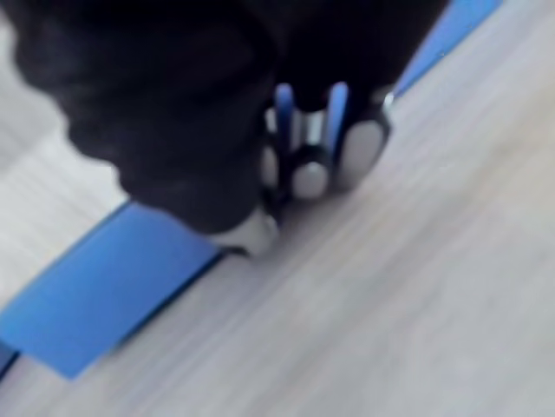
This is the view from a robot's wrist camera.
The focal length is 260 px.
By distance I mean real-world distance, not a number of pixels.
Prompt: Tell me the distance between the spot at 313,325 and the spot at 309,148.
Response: about 2.7 inches

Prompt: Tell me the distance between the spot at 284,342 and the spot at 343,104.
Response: about 3.7 inches

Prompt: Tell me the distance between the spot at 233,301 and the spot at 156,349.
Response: about 1.8 inches

